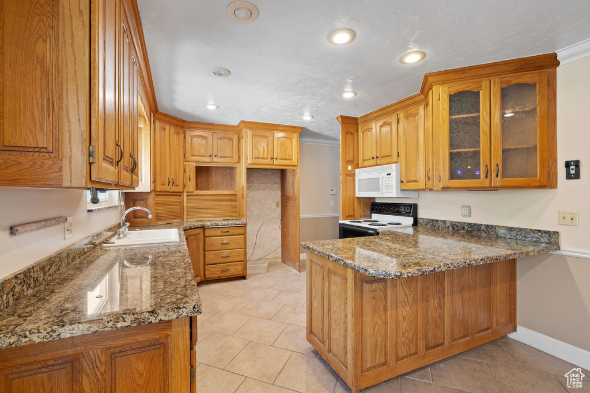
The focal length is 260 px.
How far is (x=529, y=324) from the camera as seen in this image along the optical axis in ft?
6.96

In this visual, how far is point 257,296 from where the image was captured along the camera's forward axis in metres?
3.14

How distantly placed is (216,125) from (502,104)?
10.9 ft

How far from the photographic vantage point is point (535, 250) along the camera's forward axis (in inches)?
70.2

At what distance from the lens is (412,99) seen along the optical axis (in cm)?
279

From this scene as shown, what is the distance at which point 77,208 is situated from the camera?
1.54m

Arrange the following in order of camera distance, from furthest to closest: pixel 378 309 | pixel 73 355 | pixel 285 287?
pixel 285 287
pixel 378 309
pixel 73 355

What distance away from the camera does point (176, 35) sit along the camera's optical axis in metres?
1.71

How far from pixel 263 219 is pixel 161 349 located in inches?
145

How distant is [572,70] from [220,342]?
11.2 feet

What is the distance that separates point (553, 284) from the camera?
2.00 meters

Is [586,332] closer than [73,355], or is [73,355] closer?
[73,355]

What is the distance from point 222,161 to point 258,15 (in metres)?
2.58

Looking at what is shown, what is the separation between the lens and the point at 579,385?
1.66 metres

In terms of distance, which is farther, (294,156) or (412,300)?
(294,156)

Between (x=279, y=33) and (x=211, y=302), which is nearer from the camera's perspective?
(x=279, y=33)

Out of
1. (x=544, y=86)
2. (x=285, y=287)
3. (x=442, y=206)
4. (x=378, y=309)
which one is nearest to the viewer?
(x=378, y=309)

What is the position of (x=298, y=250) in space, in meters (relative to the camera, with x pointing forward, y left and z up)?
(4.05, -0.05, -0.84)

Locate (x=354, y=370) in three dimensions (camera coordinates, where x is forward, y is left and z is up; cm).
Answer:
(151, -34, -101)

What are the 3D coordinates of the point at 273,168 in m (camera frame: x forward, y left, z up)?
(4.06, 0.33, 0.43)

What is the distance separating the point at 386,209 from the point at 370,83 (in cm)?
168

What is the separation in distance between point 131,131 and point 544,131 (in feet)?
9.51

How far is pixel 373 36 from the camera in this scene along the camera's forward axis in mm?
1714
